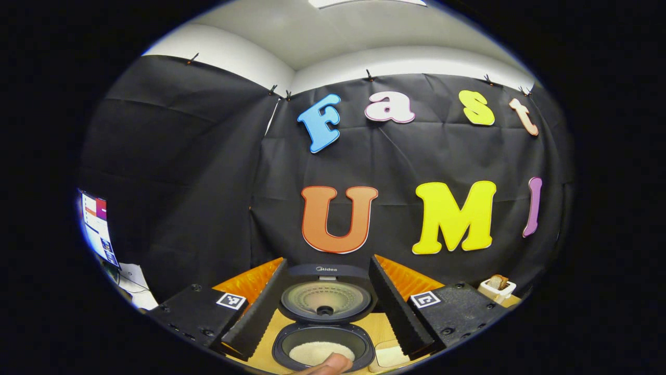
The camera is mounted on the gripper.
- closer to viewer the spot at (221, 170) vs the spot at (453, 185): spot at (453, 185)
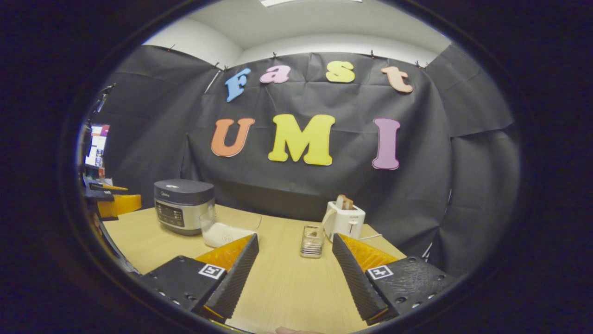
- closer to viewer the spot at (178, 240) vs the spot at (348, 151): spot at (178, 240)
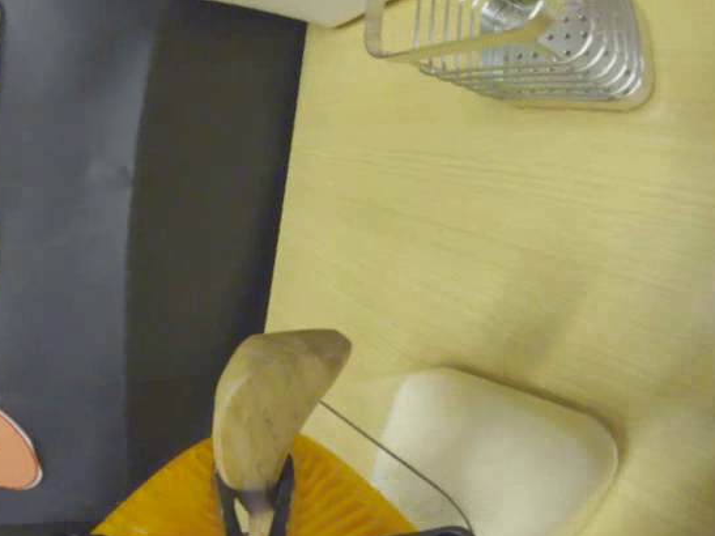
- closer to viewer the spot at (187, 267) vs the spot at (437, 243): spot at (437, 243)
